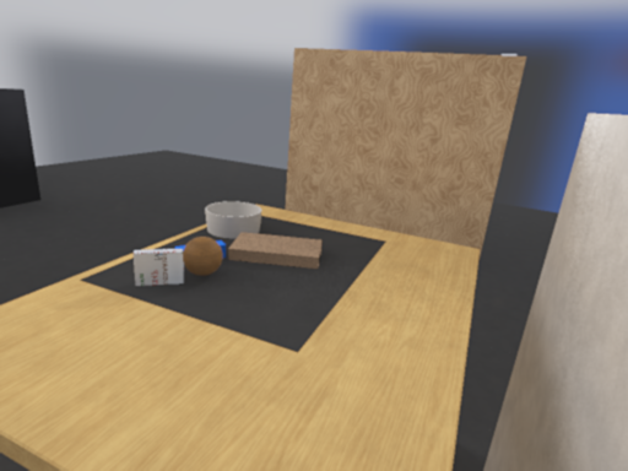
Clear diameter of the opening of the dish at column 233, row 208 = 0.12 metres
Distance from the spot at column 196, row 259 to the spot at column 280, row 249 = 0.17 metres
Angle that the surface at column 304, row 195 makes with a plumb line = 0°
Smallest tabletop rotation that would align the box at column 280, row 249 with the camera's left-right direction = 4°
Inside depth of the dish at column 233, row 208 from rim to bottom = 0.04 metres
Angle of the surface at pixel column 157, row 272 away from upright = 0°
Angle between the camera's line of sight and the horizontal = 19°
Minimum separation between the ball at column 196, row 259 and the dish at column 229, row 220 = 0.15 metres
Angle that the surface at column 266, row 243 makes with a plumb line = 90°
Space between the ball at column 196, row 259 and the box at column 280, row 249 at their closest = 0.04 metres
